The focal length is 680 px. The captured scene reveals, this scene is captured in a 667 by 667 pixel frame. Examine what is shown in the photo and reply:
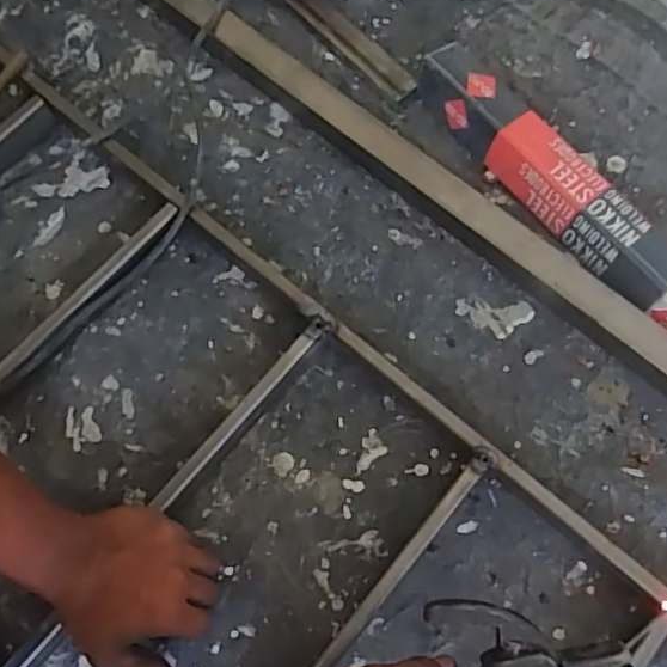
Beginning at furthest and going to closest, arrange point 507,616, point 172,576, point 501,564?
point 501,564, point 172,576, point 507,616

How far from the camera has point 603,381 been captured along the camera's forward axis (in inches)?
22.59

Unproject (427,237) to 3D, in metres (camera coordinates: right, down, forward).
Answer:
(0.089, -0.087, 0.631)

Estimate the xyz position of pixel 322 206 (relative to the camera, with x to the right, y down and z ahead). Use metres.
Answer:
(-0.009, -0.118, 0.650)

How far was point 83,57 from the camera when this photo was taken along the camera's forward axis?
2.371ft

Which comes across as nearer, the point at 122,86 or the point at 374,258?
the point at 374,258

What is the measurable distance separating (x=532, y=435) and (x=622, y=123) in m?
0.327

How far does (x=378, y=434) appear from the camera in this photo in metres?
0.571

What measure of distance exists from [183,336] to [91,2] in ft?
1.274

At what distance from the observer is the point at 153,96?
2.264ft

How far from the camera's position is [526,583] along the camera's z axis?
52.4 centimetres

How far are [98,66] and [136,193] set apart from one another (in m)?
0.156

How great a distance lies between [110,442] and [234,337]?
0.138 metres

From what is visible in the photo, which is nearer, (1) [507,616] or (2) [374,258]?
(1) [507,616]

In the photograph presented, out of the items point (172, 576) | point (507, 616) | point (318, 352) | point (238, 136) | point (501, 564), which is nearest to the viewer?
point (507, 616)

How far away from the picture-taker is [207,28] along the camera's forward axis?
0.684 meters

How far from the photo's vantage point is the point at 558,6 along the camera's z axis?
0.713 m

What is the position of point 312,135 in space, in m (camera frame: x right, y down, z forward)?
(-0.018, -0.190, 0.676)

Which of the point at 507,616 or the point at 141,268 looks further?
the point at 141,268

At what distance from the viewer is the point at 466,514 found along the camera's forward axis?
0.544m

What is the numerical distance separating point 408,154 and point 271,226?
0.141 meters

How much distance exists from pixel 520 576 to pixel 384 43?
1.751ft

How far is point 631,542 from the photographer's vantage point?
1.714 feet
